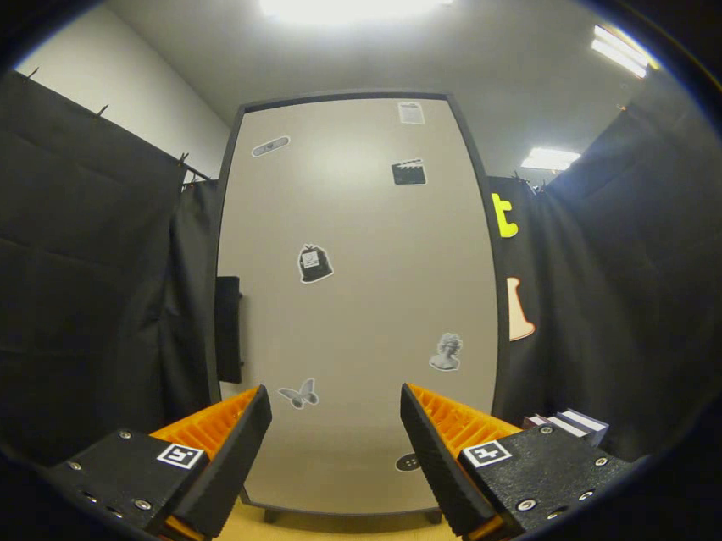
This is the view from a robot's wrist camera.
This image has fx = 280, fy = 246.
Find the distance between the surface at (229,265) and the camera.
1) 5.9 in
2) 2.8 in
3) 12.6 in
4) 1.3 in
3)
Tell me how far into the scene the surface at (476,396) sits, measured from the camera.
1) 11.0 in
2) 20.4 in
1)
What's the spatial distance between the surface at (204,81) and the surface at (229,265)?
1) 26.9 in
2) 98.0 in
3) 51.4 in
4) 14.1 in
2)
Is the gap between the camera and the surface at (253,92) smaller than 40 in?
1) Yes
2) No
2)
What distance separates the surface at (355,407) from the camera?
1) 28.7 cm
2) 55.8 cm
1)
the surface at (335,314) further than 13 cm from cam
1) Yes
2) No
1)
